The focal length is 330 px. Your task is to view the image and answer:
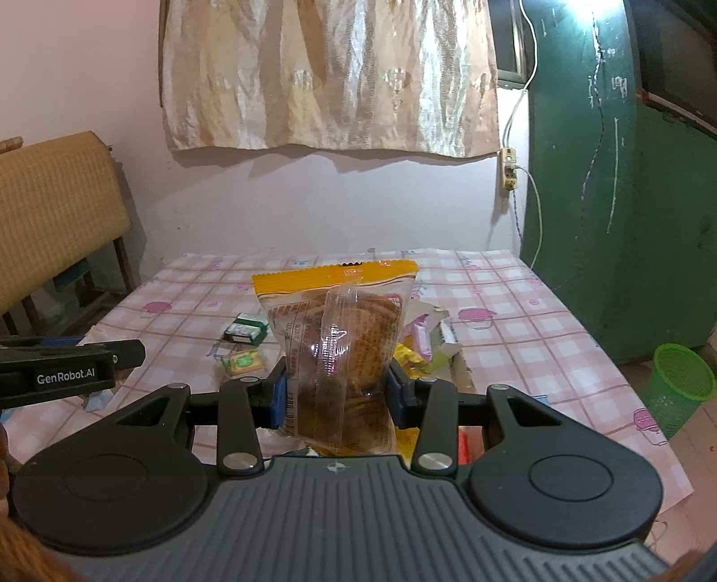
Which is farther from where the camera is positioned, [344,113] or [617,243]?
[344,113]

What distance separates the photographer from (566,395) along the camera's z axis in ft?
1.021

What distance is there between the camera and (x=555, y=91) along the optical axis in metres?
0.756

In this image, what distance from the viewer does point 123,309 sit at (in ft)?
1.804

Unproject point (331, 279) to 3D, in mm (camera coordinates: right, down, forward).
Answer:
(-4, -1, 129)

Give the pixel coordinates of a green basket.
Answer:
(681,385)

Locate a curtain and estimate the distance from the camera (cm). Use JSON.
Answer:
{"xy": [332, 72], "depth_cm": 95.3}

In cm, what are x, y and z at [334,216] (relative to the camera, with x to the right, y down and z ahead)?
(-2.2, -23.9, 120.1)

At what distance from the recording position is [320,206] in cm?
118.6

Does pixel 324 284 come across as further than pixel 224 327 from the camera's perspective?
No

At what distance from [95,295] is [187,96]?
1.023 m

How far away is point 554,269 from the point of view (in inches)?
36.43

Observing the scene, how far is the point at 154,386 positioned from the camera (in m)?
0.373

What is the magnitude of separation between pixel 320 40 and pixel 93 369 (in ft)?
3.806

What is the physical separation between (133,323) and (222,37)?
1.002 m

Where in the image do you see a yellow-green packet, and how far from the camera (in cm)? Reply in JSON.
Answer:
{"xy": [242, 361], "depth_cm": 40.4}

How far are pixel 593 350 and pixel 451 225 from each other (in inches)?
34.88

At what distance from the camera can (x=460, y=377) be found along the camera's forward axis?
32.9cm

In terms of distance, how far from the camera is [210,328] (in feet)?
1.649

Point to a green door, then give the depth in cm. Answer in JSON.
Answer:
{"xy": [619, 202], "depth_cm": 56.6}

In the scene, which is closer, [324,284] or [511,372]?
[324,284]
